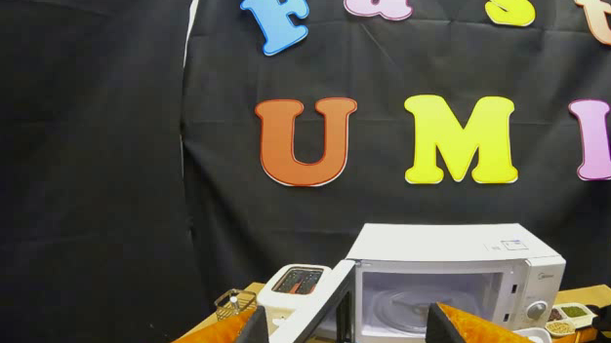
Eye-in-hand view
[request] I want the one farther from the camera, point (365, 285) or the white microwave at (456, 251). Tell me briefly.
[reply] That would be point (365, 285).
[request] Quick one: the white toaster at (295, 286) or point (90, 172), which is farther out from the camera? Tell me briefly.
[reply] The more distant is point (90, 172).
[request] Point (432, 10) or point (211, 318): which one is nearer the camera? Tell me briefly.
[reply] Point (211, 318).
[request] Tell me how far into the scene point (450, 238) sits, measured from the camera. Tell me briefly.
[reply] Close to 55.4 cm.
[request] From the camera, how far is point (108, 201)? Tell me briefly.
[reply] That's 72.2 cm.
[request] Can you tell how far point (126, 290) is from the camera? Tell me briefly.
[reply] Maybe 73.4 cm.
